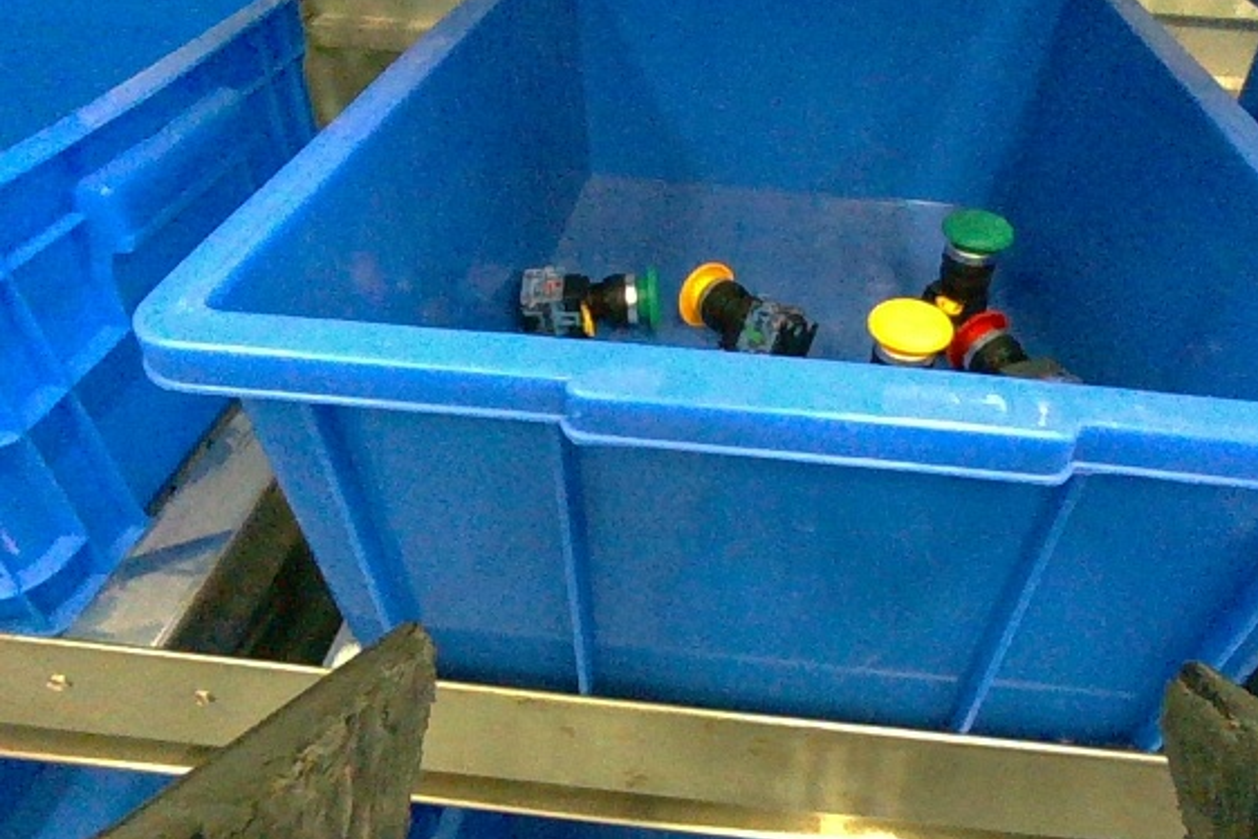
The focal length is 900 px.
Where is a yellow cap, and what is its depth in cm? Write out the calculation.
Position in the image: (909, 328)
Edge pixels: (868, 328), (951, 328)
Span in the image = 951 - 868 = 83 px
Real span: about 4.4 cm
Depth = focal length * real span / span in the image = 900 * 4.4 / 83 = 47.7 cm
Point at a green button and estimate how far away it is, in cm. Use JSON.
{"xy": [990, 238], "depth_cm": 49.9}
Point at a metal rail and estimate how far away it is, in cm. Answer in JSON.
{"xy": [541, 754], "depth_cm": 31.9}
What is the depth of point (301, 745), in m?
0.076
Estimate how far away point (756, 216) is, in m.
0.638
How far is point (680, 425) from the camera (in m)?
0.204
